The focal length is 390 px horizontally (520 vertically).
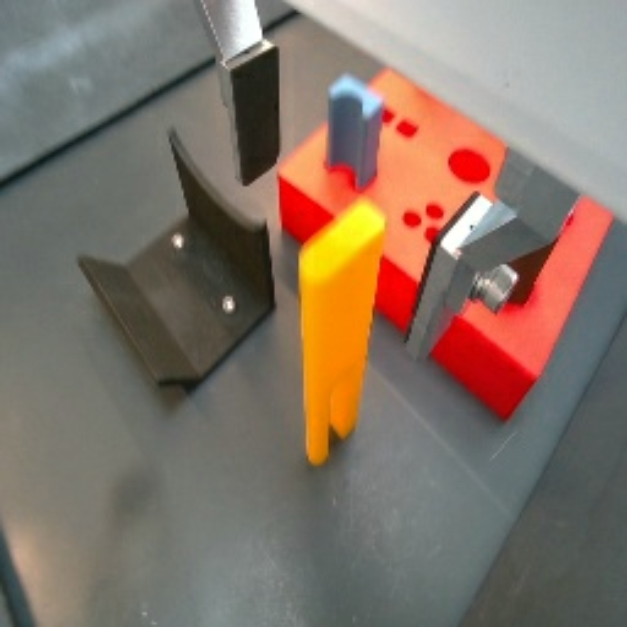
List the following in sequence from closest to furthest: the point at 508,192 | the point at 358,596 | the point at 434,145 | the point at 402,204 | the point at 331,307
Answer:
1. the point at 508,192
2. the point at 331,307
3. the point at 358,596
4. the point at 402,204
5. the point at 434,145

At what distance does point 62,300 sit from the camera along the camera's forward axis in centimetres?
33.4

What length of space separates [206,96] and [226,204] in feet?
0.745

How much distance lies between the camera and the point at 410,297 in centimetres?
28.5

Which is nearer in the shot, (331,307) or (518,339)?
(331,307)

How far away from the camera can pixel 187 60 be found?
48.4cm

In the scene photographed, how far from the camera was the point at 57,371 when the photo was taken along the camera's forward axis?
302 millimetres

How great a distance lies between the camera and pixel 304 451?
0.890 ft

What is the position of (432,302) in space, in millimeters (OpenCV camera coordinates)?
(35, -3, 107)

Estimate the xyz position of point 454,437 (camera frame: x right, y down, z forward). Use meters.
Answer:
(0.106, 0.065, 0.274)

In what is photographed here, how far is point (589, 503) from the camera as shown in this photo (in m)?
0.221

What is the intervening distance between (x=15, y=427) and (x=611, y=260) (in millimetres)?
505

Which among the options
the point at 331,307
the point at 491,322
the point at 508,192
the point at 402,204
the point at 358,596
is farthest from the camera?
the point at 402,204

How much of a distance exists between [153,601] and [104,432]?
0.099 meters

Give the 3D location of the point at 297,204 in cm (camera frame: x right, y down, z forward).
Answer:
(-0.8, -7.2, 33.1)

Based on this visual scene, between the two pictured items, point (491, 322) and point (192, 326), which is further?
point (192, 326)

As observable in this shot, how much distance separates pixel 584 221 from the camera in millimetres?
297

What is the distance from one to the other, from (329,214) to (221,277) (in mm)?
102

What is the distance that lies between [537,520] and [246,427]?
0.637 feet

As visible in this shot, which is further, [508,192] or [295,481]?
[295,481]

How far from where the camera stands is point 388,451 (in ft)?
0.886

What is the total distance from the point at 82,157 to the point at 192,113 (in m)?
0.127

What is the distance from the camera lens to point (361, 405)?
28.6cm
